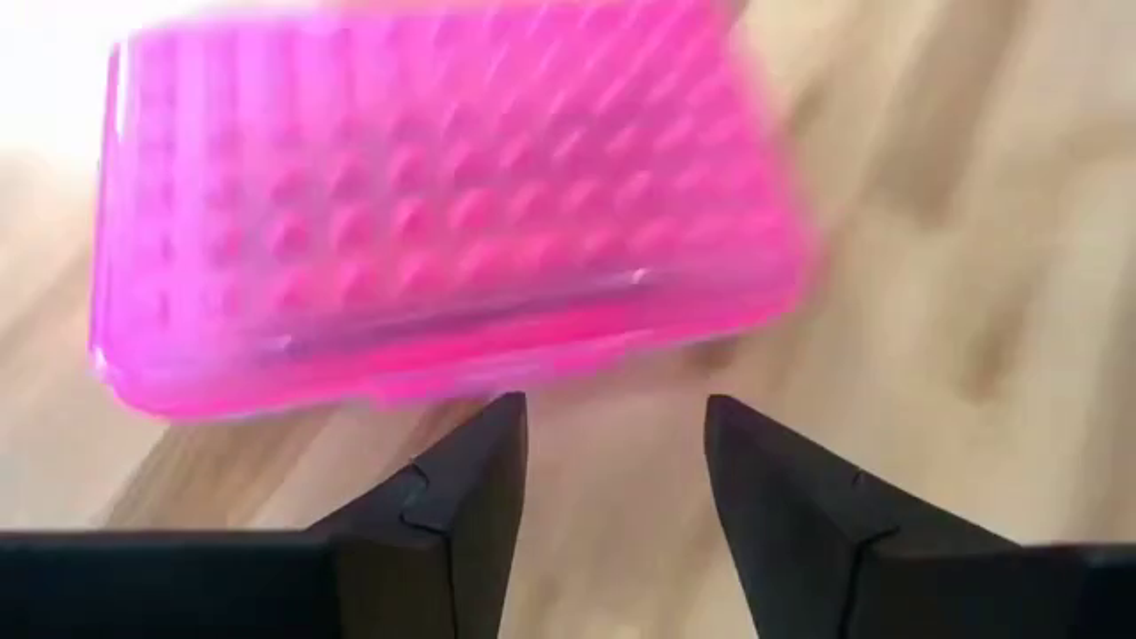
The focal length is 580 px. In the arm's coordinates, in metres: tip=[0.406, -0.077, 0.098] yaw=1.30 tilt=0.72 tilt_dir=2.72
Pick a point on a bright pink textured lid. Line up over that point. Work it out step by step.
Bright pink textured lid: at (439, 203)
Spot straight below the gripper: (561, 480)
Offset right in the picture ≈ -0.044 m
Offset up in the picture ≈ 0.069 m
Picture right, in the arm's axes = (cos(yaw), sin(yaw)) = (cos(1.30), sin(1.30)) = (0.267, 0.964)
Picture up, in the arm's axes = (-sin(yaw), cos(yaw)) = (-0.964, 0.267)
Move = offset right · picture right + offset up · picture up = -0.044 · (0.267, 0.964) + 0.069 · (-0.964, 0.267) = (-0.078, -0.024) m
New position = tip + move = (0.406, -0.077) + (-0.078, -0.024) = (0.328, -0.101) m
Length of the move = √((-0.078)² + (-0.024)²) = 0.082 m
Lined up before moving (within 0.02 m)? 0.082 ≥ 0.02, so no
